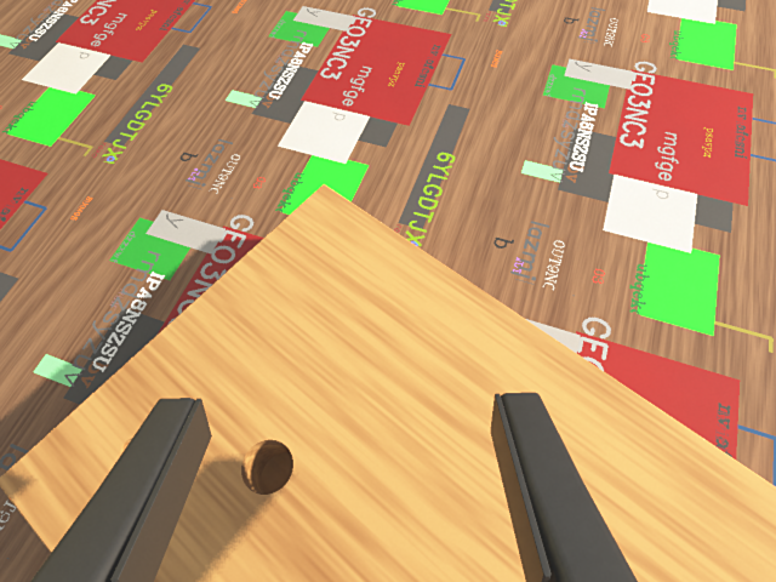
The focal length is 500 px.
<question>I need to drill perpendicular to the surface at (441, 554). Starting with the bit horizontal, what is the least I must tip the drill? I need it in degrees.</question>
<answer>90</answer>
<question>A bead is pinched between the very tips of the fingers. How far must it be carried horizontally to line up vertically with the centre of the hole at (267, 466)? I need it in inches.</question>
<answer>1.2</answer>
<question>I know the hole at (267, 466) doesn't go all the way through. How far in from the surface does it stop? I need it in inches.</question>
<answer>0.9</answer>
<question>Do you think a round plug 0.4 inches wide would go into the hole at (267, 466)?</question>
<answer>yep</answer>
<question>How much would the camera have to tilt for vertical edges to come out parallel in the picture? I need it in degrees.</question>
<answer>62</answer>
